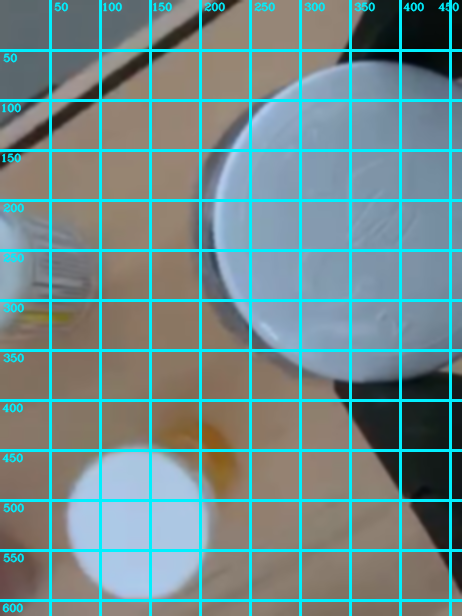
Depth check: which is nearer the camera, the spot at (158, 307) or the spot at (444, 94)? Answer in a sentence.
Comparing the spot at (158, 307) and the spot at (444, 94), the smaller distance from the camera belongs to the spot at (444, 94).

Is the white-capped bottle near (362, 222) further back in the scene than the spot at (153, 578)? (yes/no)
No.

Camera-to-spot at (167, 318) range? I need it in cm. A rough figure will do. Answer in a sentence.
The z-distance from the camera to the spot at (167, 318) is 25 centimetres.

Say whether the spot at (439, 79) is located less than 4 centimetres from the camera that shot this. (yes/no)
No.

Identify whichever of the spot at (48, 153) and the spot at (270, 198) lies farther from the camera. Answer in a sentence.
Of the spot at (48, 153) and the spot at (270, 198), the one with the larger depth is the spot at (48, 153).

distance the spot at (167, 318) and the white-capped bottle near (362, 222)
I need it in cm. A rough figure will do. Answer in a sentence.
The spot at (167, 318) and the white-capped bottle near (362, 222) sit about 17 centimetres from each other.

